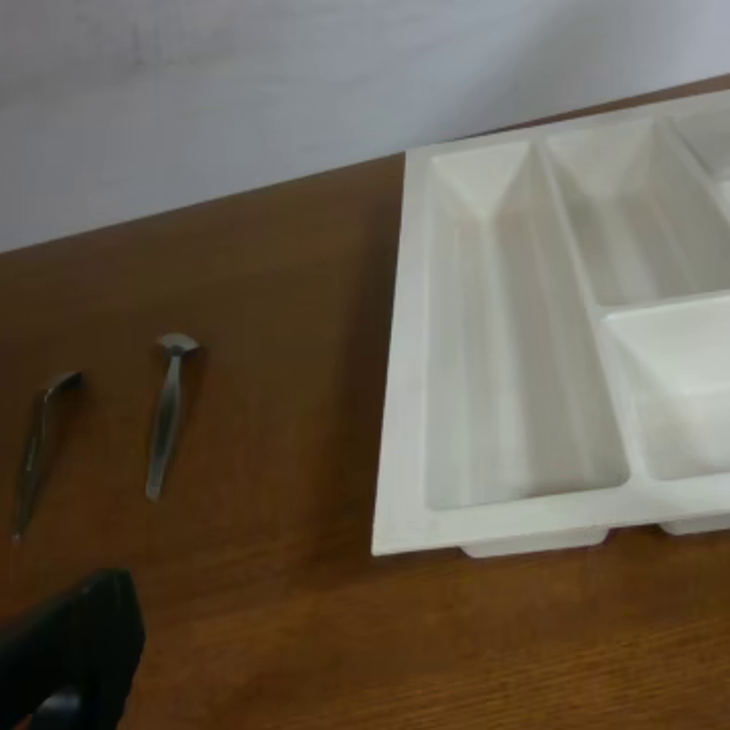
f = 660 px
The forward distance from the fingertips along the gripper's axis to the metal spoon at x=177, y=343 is 30.4cm.
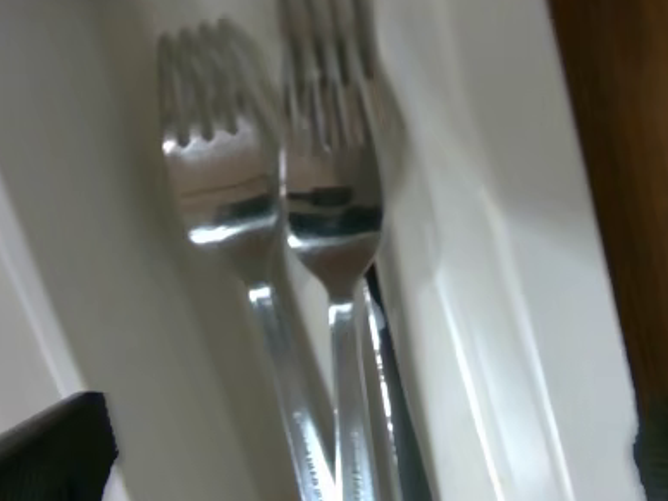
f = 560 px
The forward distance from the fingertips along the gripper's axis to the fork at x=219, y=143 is 6.9cm.
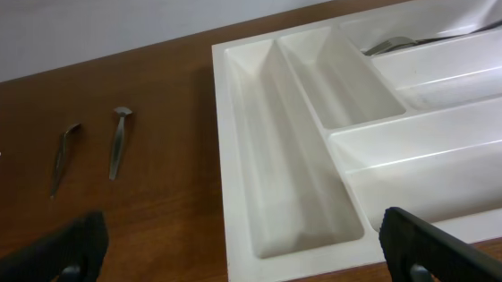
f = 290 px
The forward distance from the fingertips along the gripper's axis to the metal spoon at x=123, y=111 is 30.3cm.
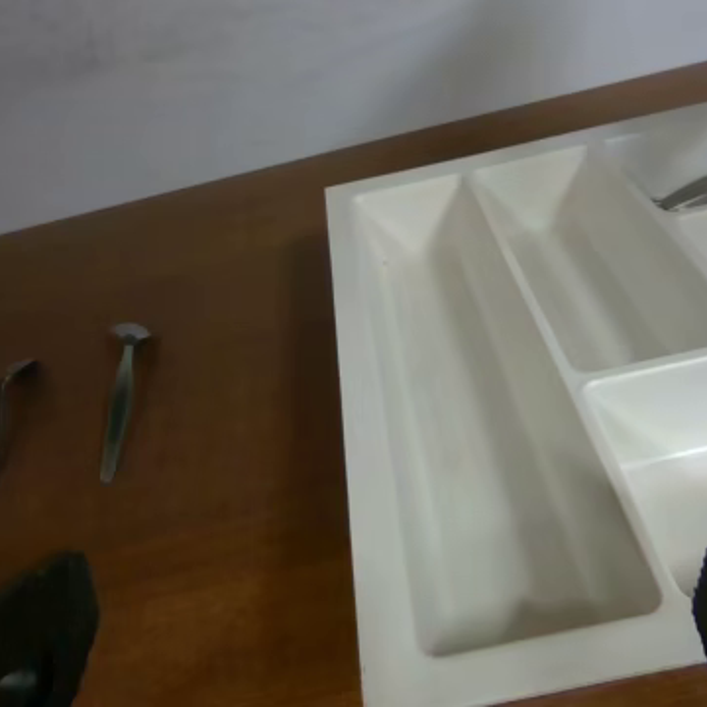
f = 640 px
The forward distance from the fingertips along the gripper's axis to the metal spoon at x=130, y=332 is 31.8cm.
